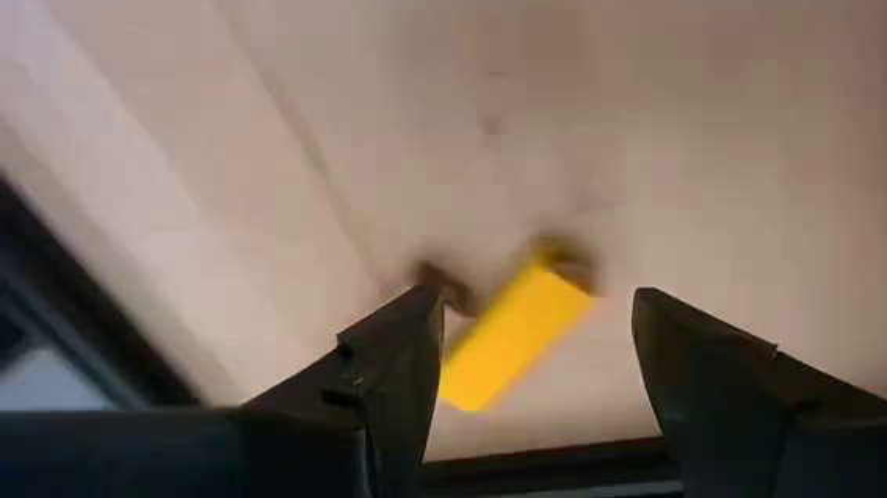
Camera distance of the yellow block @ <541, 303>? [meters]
About 0.161m
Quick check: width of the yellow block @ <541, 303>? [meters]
About 0.024m
